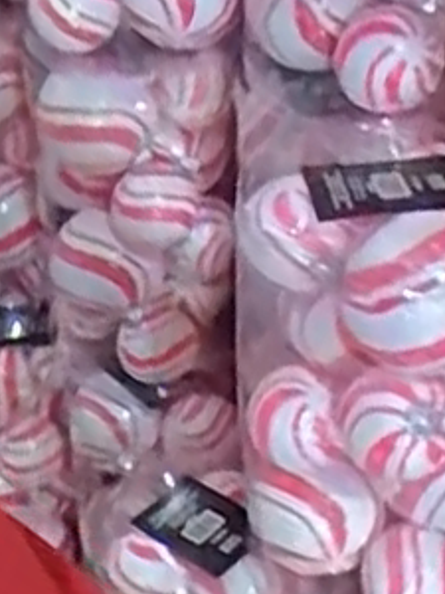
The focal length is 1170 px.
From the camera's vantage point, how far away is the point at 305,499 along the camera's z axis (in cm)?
56.3

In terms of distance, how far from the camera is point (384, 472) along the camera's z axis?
19.90 inches

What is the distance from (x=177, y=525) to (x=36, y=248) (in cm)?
21.1

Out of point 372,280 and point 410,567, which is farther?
point 410,567

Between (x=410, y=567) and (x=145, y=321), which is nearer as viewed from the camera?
(x=410, y=567)

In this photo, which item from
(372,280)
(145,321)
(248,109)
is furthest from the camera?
(145,321)

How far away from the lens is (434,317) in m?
0.474

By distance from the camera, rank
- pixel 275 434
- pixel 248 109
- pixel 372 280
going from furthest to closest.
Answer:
1. pixel 248 109
2. pixel 275 434
3. pixel 372 280

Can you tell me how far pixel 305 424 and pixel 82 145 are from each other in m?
0.222

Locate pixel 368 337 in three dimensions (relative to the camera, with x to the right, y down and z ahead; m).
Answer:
(0.059, 0.016, 0.482)

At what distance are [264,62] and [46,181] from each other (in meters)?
0.163

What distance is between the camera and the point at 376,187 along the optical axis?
1.658 ft

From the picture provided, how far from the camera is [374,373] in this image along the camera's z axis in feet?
1.646

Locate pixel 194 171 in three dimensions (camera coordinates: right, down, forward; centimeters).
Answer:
(-1.7, -7.4, 68.9)

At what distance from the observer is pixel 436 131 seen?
54.2 centimetres

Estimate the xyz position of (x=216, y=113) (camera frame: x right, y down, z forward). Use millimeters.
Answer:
(-4, -102, 653)

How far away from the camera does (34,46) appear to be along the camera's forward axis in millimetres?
641

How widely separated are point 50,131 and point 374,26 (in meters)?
0.203

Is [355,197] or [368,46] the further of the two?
[368,46]

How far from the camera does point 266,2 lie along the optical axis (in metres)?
0.584

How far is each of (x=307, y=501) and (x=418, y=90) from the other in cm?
20.1

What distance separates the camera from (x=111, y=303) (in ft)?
2.314

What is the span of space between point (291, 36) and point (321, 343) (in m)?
0.159
